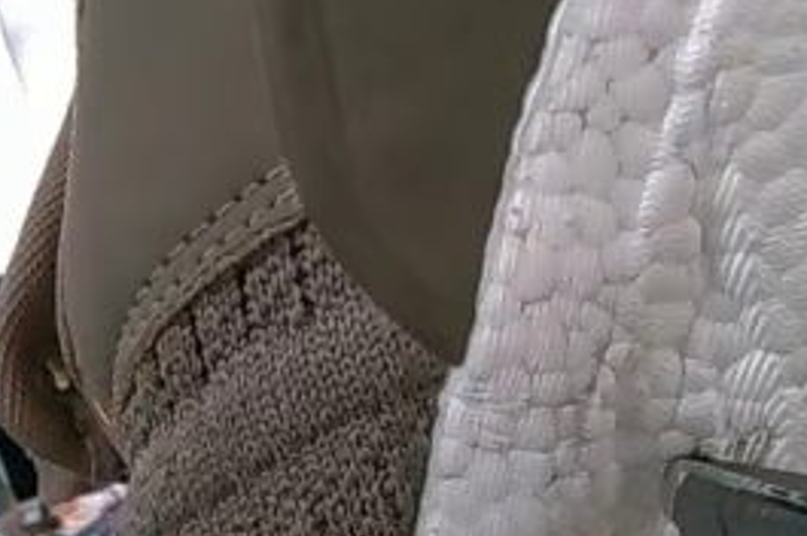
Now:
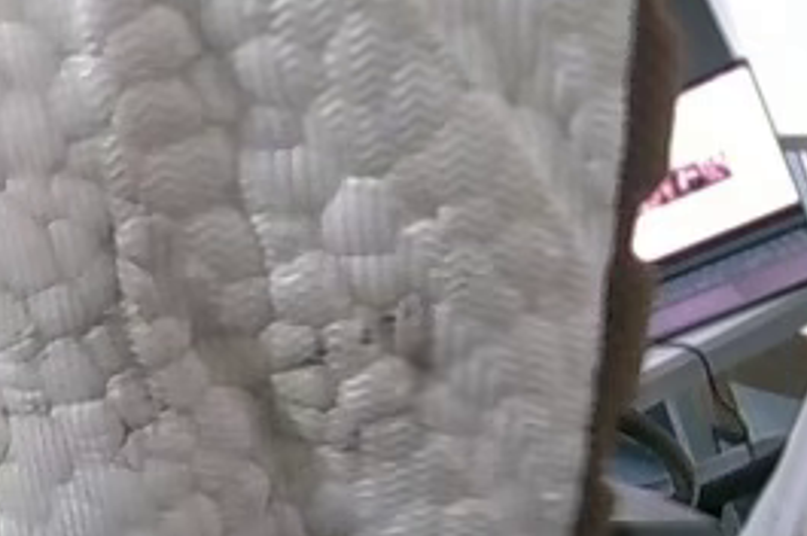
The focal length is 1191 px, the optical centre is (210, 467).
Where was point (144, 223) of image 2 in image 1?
moved
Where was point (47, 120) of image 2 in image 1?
moved
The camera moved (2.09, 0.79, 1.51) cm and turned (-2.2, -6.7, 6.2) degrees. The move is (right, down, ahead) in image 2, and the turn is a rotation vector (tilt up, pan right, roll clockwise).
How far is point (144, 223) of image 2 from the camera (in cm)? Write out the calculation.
Match in image 1: it moved, so can't triangulate
Depth by eye: about 6.8 cm
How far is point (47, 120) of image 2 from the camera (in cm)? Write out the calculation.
Match in image 1: it moved, so can't triangulate
Depth by eye: about 6.8 cm
